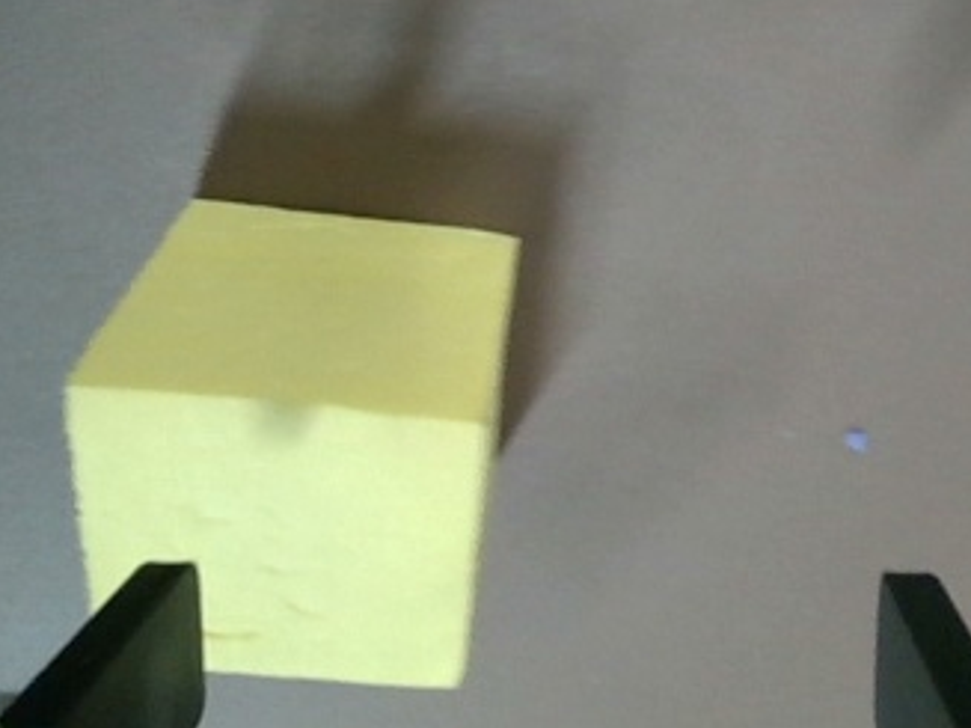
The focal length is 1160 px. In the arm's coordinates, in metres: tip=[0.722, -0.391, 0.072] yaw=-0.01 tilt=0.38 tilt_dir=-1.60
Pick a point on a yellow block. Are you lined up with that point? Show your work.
Yellow block: at (286, 399)
Spot straight below the gripper: (564, 332)
Gap right in the picture ~ -0.037 m
Gap up in the picture ~ 0.028 m, after correcting for the viewing angle (in raw pixels, the point is below the landing spot)
Picture right, in the arm's axes = (cos(yaw), sin(yaw)) = (cos(-0.01), sin(-0.01)) = (1.000, -0.010)
Picture up, in the arm's axes = (-sin(yaw), cos(yaw)) = (0.010, 1.000)
Move = gap right * picture right + gap up * picture up = -0.037 * (1.000, -0.010) + 0.028 * (0.010, 1.000) = (-0.037, 0.028) m
New position = tip + move = (0.722, -0.391) + (-0.037, 0.028) = (0.685, -0.363) m
Length of the move = sqrt((-0.037)**2 + 0.028**2) = 0.046 m
Lined up (within 0.02 m)? 0.046 >= 0.02, so no
